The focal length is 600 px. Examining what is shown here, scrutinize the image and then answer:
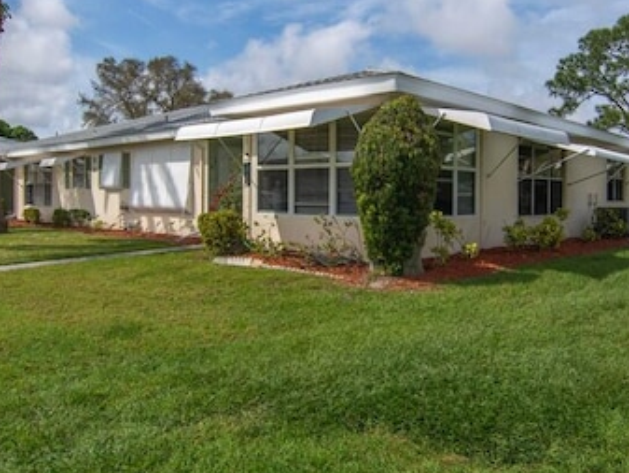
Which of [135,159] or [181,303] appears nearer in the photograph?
[181,303]

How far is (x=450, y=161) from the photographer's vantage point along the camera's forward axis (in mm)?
12321

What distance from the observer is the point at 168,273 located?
11.0m

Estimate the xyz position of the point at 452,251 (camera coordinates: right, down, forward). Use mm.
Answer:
(2890, 295, 12462)

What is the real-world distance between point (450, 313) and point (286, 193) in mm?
5855

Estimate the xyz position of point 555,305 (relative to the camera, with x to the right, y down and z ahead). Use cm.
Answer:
(341, 96, 841)

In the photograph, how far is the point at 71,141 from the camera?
2272 centimetres

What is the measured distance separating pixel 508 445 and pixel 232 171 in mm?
13041

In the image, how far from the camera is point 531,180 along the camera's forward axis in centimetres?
1532

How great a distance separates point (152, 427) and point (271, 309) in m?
3.80

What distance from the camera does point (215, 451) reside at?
415 centimetres

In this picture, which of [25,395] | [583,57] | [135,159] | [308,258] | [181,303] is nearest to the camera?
[25,395]

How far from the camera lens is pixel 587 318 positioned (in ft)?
25.4

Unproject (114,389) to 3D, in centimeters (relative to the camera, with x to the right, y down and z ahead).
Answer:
(-168, 129, 536)

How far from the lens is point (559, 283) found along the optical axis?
10.1 meters

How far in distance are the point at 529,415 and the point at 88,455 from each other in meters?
3.18

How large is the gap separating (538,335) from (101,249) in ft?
36.6

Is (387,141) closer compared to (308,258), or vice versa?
(387,141)

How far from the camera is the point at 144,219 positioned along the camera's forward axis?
64.1ft

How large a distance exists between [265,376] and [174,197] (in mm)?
13387

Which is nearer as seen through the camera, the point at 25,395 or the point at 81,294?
the point at 25,395

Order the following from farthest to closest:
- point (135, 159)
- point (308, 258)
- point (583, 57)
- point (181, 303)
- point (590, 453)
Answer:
1. point (583, 57)
2. point (135, 159)
3. point (308, 258)
4. point (181, 303)
5. point (590, 453)

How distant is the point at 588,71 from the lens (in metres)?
40.4
